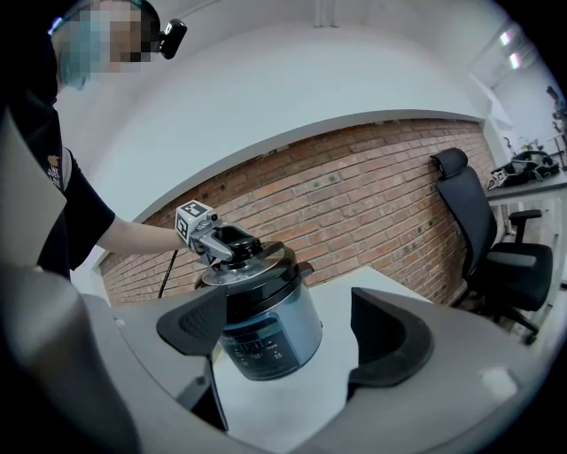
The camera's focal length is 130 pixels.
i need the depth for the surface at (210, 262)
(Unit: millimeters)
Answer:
305 millimeters.
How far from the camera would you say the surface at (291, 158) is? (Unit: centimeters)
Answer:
63.5 centimeters.
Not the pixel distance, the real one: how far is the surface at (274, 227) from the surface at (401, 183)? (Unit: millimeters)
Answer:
724 millimeters.
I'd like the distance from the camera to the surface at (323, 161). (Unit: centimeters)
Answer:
62.1 centimeters.
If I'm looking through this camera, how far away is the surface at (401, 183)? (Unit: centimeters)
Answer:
57.9 centimeters.
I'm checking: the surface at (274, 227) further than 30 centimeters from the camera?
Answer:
Yes.
